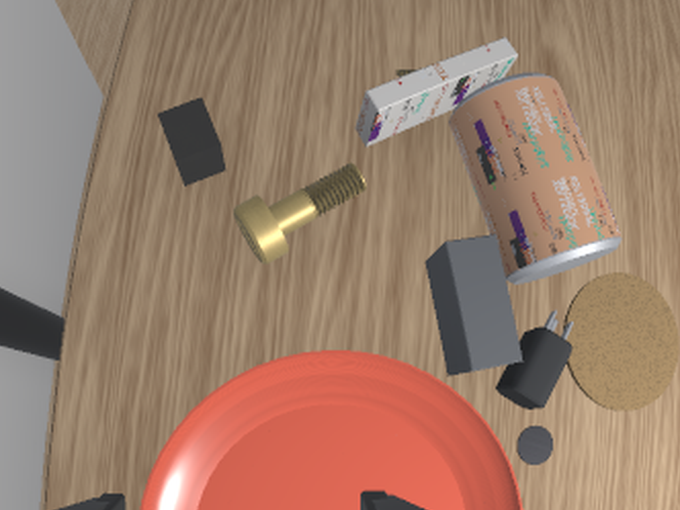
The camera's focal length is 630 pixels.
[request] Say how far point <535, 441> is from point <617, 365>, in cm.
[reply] 7.6
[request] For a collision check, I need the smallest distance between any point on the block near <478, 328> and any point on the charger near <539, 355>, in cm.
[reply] 0.5
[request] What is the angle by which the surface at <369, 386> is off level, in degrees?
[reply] 28
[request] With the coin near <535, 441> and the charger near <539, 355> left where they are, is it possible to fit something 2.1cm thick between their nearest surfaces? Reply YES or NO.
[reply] NO
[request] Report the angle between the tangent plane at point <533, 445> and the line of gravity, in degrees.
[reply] 90
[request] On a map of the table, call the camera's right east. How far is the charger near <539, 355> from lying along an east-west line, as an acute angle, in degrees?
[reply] 59
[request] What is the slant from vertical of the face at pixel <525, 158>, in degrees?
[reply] 60
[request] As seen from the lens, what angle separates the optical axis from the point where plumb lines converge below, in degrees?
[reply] 15
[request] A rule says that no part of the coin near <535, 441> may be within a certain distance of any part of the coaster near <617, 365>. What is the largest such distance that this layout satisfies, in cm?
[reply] 3.5
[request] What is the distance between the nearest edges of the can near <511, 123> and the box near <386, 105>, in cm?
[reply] 1.2
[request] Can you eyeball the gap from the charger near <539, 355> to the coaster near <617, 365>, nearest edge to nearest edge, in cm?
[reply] 0.8
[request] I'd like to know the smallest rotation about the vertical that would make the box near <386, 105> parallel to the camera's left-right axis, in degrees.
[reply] 28
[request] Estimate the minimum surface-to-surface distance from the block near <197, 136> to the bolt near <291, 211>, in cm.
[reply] 3.1
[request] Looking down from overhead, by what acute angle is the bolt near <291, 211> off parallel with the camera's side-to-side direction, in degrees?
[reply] 32
